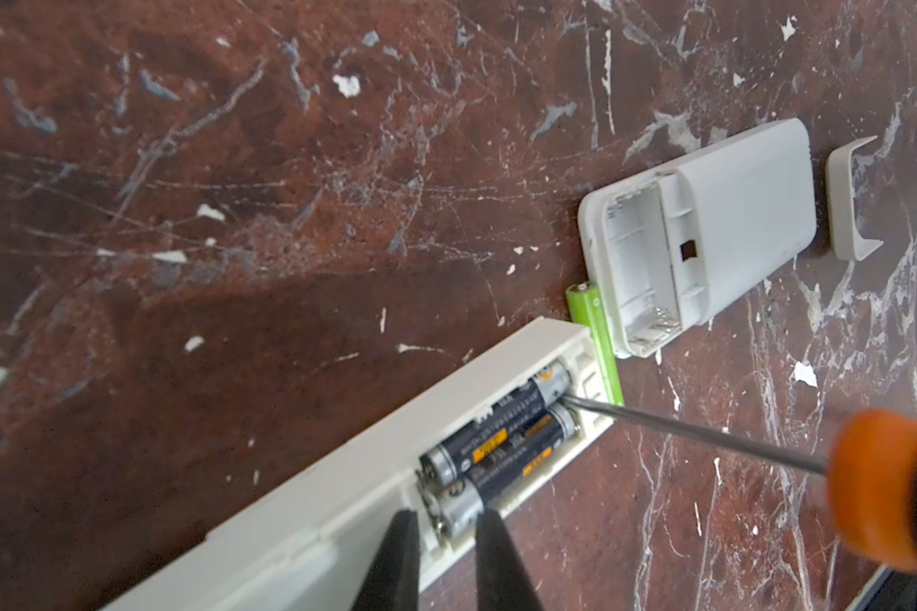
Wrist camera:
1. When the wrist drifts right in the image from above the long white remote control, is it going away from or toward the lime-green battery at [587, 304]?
Toward
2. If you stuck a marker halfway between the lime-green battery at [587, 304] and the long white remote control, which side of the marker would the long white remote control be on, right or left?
Left
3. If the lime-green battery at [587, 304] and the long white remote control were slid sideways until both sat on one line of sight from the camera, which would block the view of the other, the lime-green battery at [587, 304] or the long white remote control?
The long white remote control
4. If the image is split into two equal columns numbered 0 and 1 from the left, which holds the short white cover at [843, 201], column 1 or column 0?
Column 1
